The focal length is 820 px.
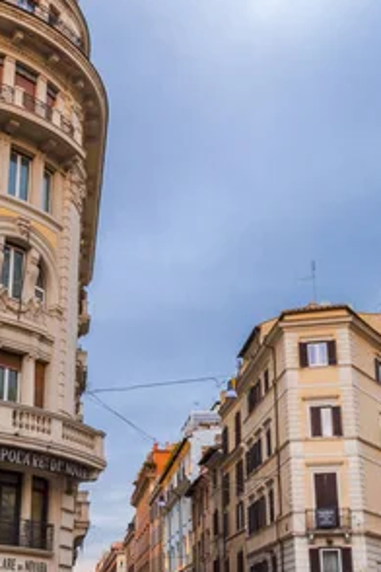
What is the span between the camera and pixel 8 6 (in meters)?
26.7

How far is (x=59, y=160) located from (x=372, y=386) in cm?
2071

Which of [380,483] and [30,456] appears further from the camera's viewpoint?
[380,483]

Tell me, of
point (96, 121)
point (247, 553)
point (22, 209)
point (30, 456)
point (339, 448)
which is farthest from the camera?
point (247, 553)

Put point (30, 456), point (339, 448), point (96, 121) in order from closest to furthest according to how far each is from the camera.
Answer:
point (30, 456) → point (96, 121) → point (339, 448)

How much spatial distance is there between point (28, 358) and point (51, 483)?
3798 mm

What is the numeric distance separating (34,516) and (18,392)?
3691mm

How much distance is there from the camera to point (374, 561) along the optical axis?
36222mm

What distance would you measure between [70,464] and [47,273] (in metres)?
6.47

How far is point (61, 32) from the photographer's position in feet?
95.2

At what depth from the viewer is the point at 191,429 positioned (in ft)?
236

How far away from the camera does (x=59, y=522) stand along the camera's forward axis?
903 inches

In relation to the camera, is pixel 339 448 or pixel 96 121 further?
pixel 339 448

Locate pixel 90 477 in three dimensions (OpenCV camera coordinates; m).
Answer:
(-2.98, 5.72, 23.90)

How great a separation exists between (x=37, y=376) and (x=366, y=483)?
19182 mm

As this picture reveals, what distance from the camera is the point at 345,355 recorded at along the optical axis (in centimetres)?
3966

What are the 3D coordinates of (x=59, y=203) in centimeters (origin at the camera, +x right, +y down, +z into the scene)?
(-442, -274, 2783)

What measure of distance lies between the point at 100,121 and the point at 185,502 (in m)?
46.4

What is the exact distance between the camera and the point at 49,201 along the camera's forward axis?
27722mm

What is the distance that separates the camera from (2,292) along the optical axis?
2409cm

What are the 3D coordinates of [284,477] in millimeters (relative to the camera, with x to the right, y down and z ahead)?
(4534, 9174, 38881)

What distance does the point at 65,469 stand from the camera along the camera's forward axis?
22799mm

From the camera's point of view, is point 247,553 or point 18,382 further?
point 247,553
